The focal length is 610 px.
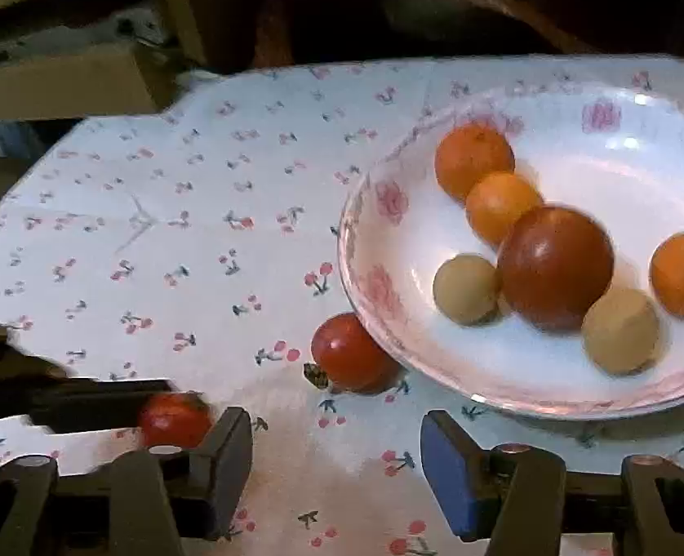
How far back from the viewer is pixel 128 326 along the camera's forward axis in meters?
0.280

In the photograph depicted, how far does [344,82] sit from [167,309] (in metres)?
0.201

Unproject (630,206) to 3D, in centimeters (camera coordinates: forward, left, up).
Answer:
(24.4, -12.7, 3.1)

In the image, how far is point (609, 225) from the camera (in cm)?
24.1

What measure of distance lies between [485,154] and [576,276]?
0.079 metres

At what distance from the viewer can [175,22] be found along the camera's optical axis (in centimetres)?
42.8

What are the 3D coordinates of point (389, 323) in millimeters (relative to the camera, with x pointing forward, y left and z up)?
(209, -17, -16)

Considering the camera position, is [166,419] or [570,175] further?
[570,175]

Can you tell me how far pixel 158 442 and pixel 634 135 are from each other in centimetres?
24.4

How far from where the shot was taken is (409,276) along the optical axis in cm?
24.3

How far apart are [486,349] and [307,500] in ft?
0.275

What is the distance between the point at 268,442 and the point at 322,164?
0.169 meters

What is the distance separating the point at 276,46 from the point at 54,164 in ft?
0.635

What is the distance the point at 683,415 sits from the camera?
18.2 cm

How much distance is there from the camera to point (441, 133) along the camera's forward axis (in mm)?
278

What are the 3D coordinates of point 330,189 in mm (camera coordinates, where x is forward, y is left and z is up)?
(315, 6, 46)

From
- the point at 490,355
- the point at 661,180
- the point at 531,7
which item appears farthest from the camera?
the point at 531,7

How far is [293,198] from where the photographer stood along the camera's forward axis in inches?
12.47

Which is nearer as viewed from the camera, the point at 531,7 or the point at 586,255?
the point at 586,255

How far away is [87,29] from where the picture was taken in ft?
1.472

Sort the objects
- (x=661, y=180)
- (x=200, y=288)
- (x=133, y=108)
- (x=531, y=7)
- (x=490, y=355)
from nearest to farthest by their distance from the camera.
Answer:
(x=490, y=355), (x=661, y=180), (x=200, y=288), (x=531, y=7), (x=133, y=108)

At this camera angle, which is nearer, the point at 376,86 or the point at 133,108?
the point at 376,86

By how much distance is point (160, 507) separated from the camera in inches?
3.00
